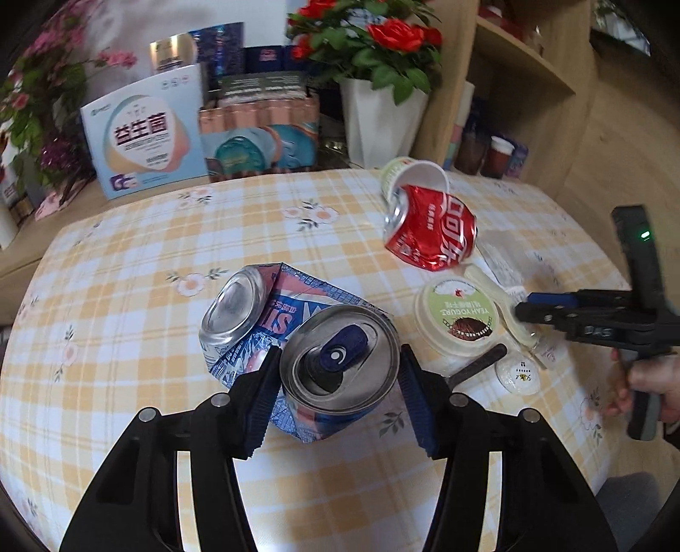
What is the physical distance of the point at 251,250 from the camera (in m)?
0.267

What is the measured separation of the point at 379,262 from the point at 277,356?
0.186 metres

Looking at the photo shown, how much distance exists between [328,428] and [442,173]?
0.300 m

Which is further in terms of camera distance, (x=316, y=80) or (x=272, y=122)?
(x=316, y=80)

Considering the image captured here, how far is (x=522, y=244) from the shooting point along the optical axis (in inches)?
13.18

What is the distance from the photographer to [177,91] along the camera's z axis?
0.301 meters

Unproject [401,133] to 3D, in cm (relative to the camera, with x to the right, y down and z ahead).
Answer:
(11.9, -27.6, 42.1)

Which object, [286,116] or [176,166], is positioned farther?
[176,166]

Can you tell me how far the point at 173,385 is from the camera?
0.162 m

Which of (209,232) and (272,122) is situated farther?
(272,122)

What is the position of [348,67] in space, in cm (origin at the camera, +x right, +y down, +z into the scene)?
(1.7, -34.6, 31.6)

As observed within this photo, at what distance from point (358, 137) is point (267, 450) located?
0.498m

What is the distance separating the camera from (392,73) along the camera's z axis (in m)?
0.282

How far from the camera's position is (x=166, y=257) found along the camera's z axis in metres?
0.250

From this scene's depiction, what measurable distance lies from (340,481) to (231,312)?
0.128m

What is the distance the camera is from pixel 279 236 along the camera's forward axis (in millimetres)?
287

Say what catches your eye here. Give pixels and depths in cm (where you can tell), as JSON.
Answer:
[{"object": "crushed blue can", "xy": [298, 335]}, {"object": "yogurt lid", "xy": [457, 316], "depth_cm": 20.9}, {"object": "small clear round cap", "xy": [516, 374]}, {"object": "checked tablecloth", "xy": [148, 263], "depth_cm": 24.2}]

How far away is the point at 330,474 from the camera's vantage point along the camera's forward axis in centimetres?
13.6
